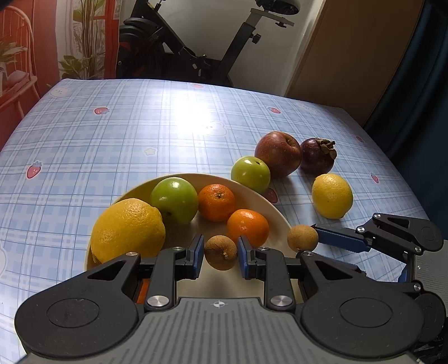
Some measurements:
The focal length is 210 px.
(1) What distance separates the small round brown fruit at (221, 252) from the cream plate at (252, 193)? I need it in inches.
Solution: 3.4 in
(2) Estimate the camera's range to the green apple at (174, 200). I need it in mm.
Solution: 165 mm
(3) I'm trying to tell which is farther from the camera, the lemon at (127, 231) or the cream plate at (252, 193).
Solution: the cream plate
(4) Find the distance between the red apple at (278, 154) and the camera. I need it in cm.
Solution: 22.9 cm
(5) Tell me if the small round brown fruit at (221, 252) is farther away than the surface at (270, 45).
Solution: nope
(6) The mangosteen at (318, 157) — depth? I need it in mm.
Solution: 262 mm
